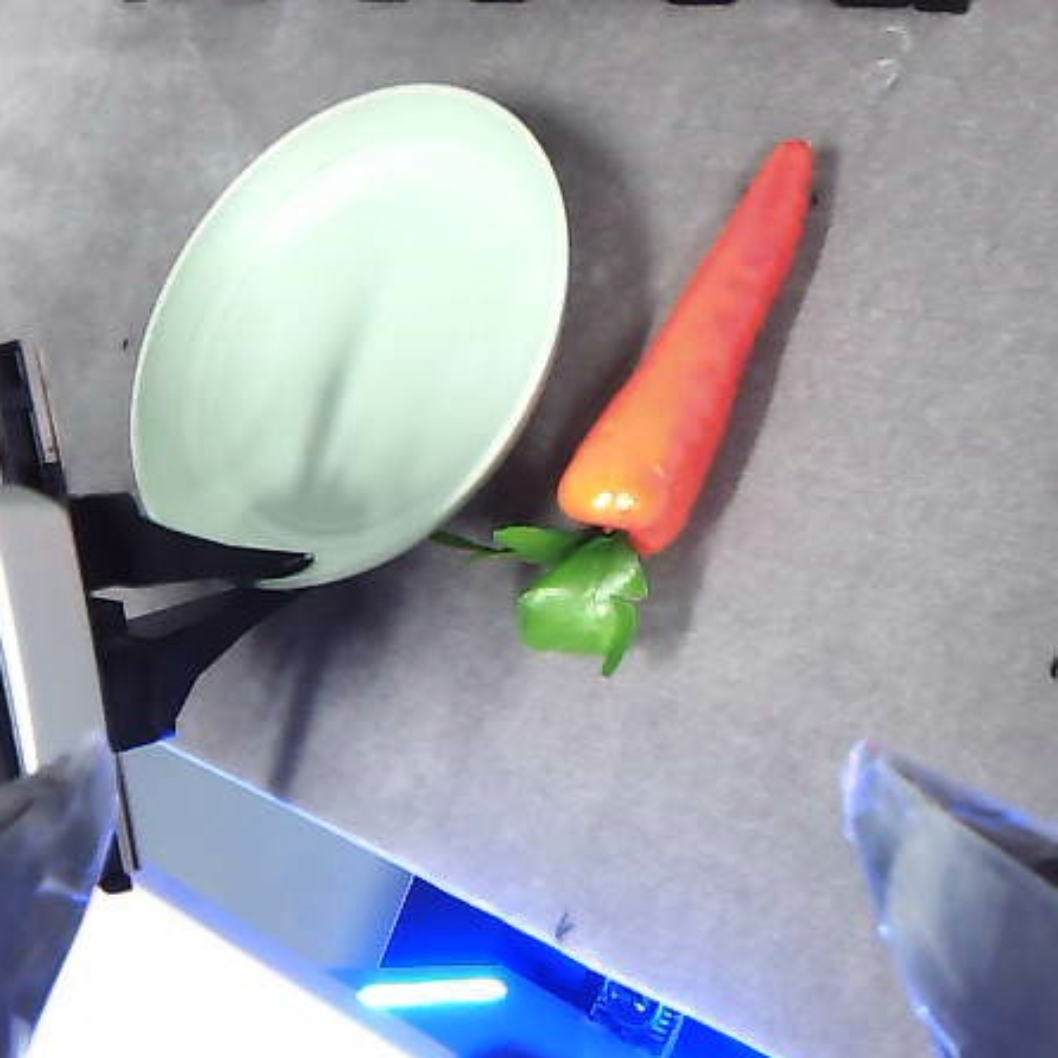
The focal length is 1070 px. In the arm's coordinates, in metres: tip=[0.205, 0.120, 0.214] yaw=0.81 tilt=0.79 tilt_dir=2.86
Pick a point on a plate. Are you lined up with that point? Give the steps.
Plate: at (354, 333)
Where the gripper would land if it went straight down: (780, 853)
Offset right in the image ≈ -0.151 m
Offset up in the image ≈ 0.202 m
Image right, in the arm's axes = (cos(yaw), sin(yaw)) = (cos(0.81), sin(0.81)) = (0.689, 0.724)
Image up, in the arm's axes = (-sin(yaw), cos(yaw)) = (-0.724, 0.689)
Move = offset right × image right + offset up × image up = -0.151 × (0.689, 0.724) + 0.202 × (-0.724, 0.689) = (-0.250, 0.030) m
Goal = tip + move = (0.205, 0.120) + (-0.250, 0.030) = (-0.045, 0.150) m
Distance to move = √((-0.250)² + 0.030²) = 0.252 m
Lined up (within 0.02 m)? 0.252 ≥ 0.02, so no
